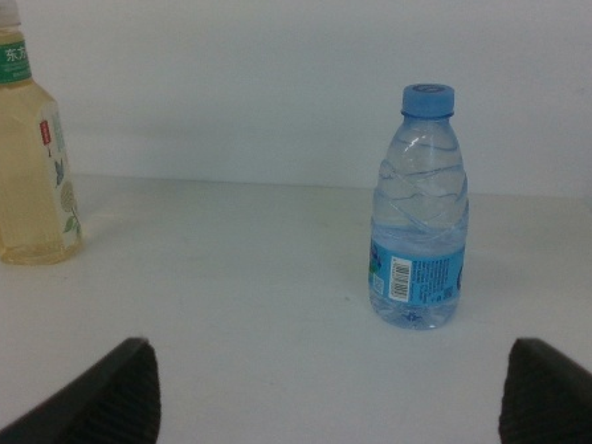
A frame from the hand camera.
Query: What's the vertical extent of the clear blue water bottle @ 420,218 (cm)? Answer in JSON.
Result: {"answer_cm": 16.0}
